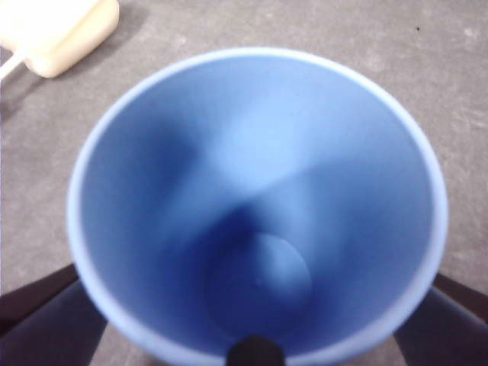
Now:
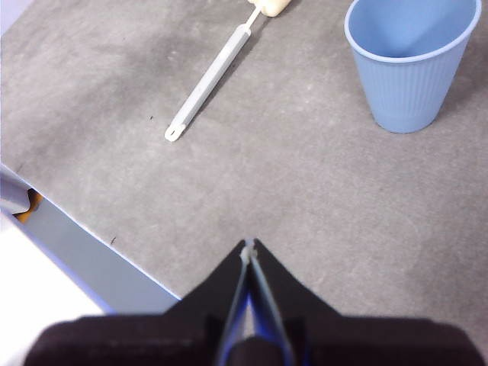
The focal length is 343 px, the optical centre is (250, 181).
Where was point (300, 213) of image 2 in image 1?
out of view
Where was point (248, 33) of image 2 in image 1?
out of view
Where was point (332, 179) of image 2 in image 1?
out of view
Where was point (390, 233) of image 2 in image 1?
out of view
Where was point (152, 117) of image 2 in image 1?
out of view
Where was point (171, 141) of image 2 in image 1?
out of view
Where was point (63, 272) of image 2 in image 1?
out of view
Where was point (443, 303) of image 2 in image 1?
out of view
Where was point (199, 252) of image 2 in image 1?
out of view
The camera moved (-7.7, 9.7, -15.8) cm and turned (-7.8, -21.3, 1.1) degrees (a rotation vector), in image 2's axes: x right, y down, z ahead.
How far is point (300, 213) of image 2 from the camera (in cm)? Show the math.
Match in image 1: out of view, so can't triangulate
Estimated depth: about 31.3 cm
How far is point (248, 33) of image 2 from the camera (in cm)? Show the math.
Match in image 1: out of view, so can't triangulate
Estimated depth: about 41.2 cm
